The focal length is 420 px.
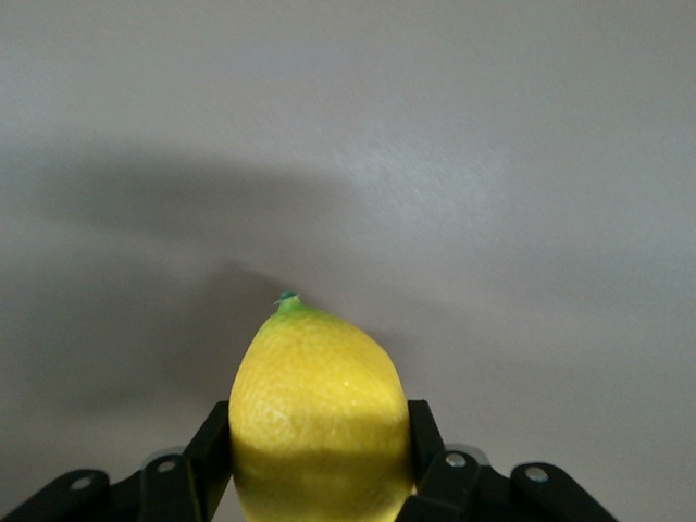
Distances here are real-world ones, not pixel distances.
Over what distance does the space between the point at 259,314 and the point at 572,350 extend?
0.17 m

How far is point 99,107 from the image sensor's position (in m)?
0.18

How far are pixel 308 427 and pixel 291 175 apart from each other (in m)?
0.12

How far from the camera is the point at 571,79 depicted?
0.20m

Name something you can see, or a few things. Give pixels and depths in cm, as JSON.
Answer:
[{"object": "lemon", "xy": [320, 411], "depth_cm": 11.6}]

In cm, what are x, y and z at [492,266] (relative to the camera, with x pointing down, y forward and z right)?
(0.2, 21.3, 7.1)

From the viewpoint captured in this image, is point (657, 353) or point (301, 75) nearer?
point (301, 75)

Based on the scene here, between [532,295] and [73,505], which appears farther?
[532,295]

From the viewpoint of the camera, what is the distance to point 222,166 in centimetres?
19.3

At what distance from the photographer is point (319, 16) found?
0.19 metres

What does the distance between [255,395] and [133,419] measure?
12.3 cm

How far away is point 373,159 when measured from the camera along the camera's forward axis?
0.20 meters

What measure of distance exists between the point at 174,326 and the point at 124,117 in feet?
0.32

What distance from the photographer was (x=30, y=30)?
0.18 metres

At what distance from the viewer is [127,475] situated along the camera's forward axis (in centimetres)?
21.3

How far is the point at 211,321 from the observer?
0.20 meters

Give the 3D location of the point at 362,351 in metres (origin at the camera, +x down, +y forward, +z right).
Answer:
(0.029, 0.136, 0.004)

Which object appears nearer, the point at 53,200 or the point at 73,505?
the point at 73,505
